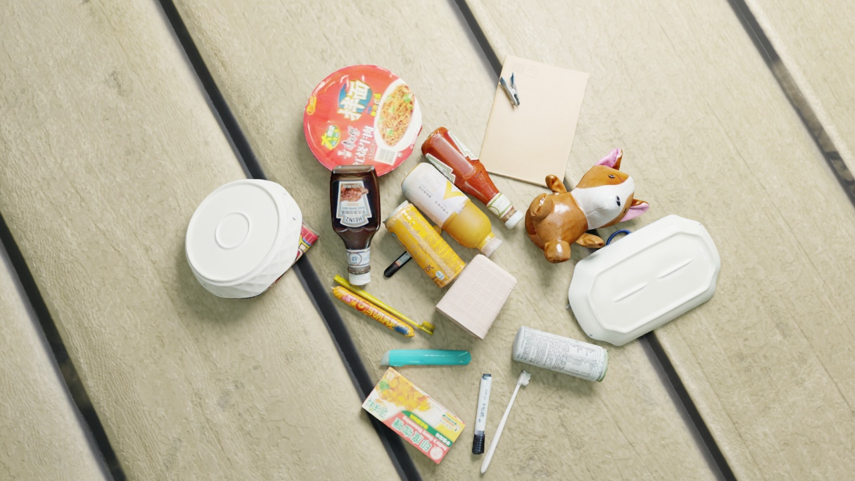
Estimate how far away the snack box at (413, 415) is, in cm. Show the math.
Opposite edges: (375, 386), (452, 444)
Real size parallel to the image plane ≈ 15.8 cm
Apparent size = √((452 - 375)² + (444 - 386)²) = 96 px
Focal length ≈ 610 px
Depth = focal length × real size / apparent size = 610 × 15.8 / 96 = 100.4 cm
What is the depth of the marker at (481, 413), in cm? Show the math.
Opposite edges: (486, 373), (477, 454)
Real size parallel to the image plane ≈ 13.3 cm
Apparent size = √((486 - 477)² + (454 - 373)²) = 81 px
Depth = focal length × real size / apparent size = 610 × 13.3 / 81 = 100.2 cm
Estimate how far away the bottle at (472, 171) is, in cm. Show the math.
Opposite edges: (428, 136), (518, 222)
Real size parallel to the image plane ≈ 20.8 cm
Apparent size = √((518 - 428)² + (222 - 136)²) = 124 px
Depth = focal length × real size / apparent size = 610 × 20.8 / 124 = 102.3 cm
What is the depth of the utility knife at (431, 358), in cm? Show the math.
Opposite edges: (382, 358), (471, 358)
Real size parallel to the image plane ≈ 14.8 cm
Apparent size = 471 - 382 = 89 px
Depth = focal length × real size / apparent size = 610 × 14.8 / 89 = 101.4 cm
